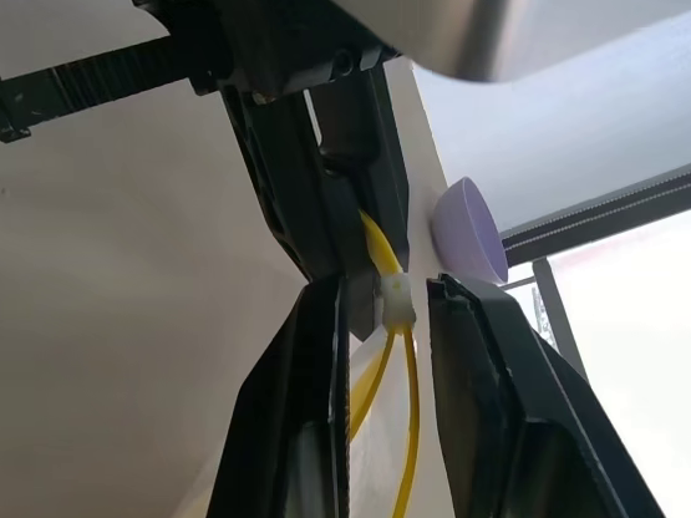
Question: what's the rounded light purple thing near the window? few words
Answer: a purple cup or bowl

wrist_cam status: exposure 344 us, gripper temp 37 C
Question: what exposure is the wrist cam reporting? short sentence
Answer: The wrist cam exposure is 344 us.

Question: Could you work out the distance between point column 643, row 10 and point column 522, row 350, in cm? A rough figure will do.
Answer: 5 cm.

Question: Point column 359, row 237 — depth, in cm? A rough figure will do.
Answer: 11 cm.

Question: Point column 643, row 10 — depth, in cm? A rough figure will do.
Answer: 6 cm.

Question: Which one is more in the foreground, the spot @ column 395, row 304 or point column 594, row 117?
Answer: The spot @ column 395, row 304.

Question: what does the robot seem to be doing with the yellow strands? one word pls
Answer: Grasping

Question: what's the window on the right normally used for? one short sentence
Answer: It lets daylight into the room.

